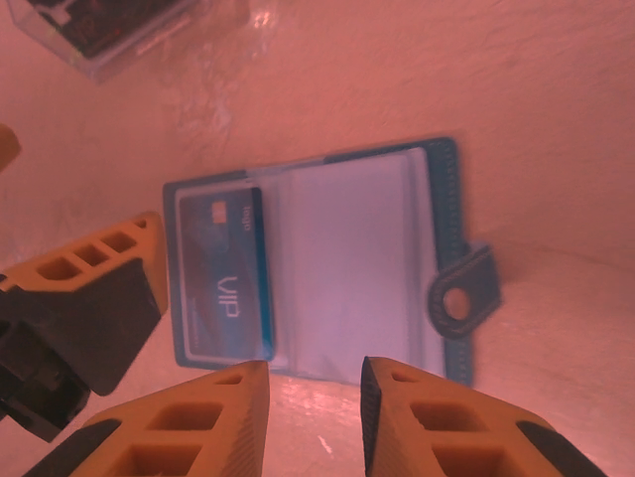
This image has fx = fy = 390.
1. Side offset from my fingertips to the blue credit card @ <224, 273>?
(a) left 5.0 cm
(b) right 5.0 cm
(a) left 5.0 cm
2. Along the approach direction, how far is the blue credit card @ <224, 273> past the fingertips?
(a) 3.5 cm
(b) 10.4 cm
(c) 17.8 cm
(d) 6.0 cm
(b) 10.4 cm
